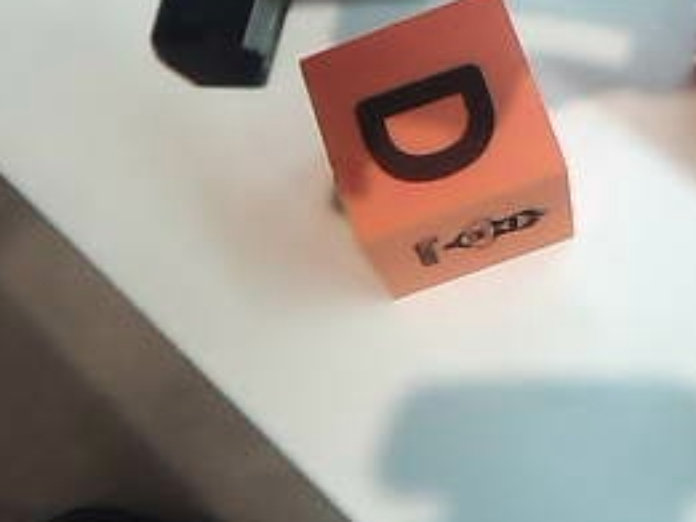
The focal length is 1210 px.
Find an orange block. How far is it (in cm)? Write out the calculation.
Position in the image: (430, 115)
Edge pixels: (397, 24), (483, 265)
Size in pixels = √((483 − 397)² + (265 − 24)²) = 256 px
Physical size ≈ 6.5 cm
Distance from the camera = focal length × physical size ÷ size in pixels = 1210 × 6.5 ÷ 256 = 30.7 cm
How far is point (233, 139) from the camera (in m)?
0.341
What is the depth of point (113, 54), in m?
0.353
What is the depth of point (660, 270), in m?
0.314
